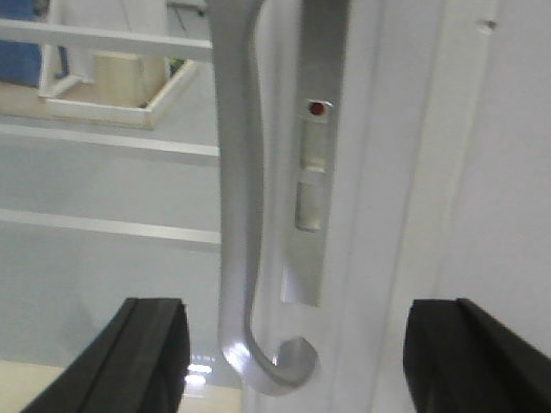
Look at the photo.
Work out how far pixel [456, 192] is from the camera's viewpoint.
30.5 centimetres

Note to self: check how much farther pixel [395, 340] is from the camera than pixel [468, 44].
9.6 centimetres

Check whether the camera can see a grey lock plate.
Yes

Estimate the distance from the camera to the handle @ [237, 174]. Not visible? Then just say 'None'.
25.8 centimetres

